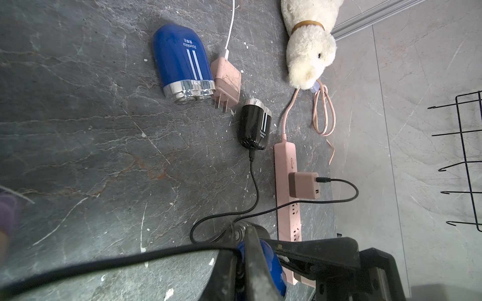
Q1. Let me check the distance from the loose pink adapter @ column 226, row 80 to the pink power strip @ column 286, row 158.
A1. 177 mm

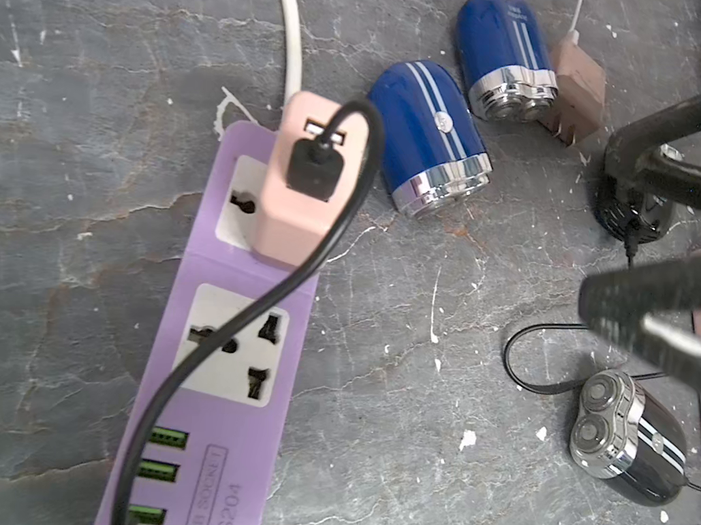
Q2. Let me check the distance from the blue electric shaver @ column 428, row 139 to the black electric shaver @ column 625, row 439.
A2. 175 mm

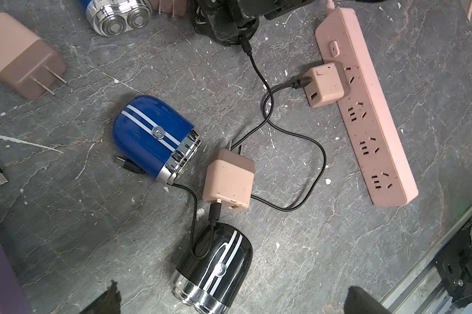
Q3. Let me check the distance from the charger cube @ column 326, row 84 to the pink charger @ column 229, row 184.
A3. 167 mm

